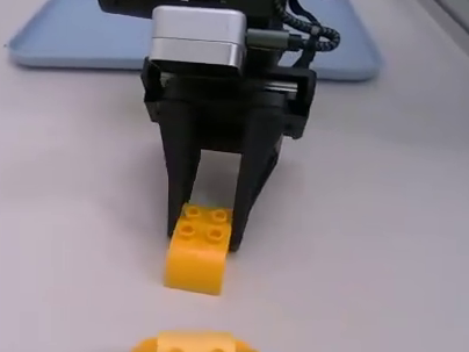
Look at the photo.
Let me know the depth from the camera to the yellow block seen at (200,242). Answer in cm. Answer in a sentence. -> The yellow block seen at (200,242) has a depth from the camera of 25.0 cm.
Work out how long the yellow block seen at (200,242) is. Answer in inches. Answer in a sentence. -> Measured end to end, the yellow block seen at (200,242) is approximately 2.0 in.
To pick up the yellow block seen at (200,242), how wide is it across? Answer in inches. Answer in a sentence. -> In reality, the yellow block seen at (200,242) is 1.2 in wide.
